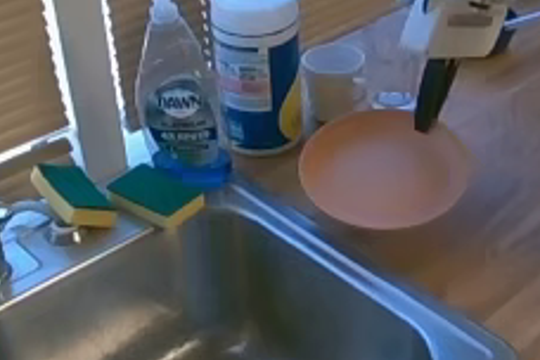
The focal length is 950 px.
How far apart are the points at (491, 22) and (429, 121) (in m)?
0.148
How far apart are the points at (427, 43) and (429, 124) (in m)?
0.138
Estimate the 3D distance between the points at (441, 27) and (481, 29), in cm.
11.5
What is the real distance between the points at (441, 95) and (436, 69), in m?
0.039
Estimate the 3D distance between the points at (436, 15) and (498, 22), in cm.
17.5
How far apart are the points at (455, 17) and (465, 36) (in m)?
0.043
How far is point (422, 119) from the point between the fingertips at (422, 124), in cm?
1.2
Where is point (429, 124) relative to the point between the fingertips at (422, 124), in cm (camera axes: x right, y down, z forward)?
0.7, 0.0, -1.1
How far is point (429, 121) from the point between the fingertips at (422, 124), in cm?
1.5
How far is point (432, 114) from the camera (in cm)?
112.4
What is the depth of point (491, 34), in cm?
116.7
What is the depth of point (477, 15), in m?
1.116
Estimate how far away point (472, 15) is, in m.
1.104
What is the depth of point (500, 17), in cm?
116.6
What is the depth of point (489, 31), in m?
1.158
